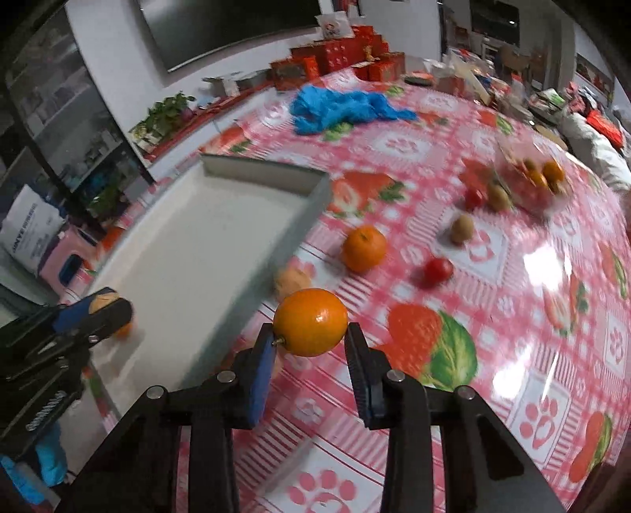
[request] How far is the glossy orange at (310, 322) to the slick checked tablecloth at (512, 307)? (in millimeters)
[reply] Approximately 178 mm.
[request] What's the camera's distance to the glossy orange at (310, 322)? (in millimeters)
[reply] Looks like 104 mm.
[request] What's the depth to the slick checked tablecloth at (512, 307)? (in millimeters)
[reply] Depth: 150 mm.
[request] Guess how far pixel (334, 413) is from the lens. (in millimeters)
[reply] I'd say 143 mm.
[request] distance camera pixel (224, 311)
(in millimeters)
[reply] About 197 mm from the camera.
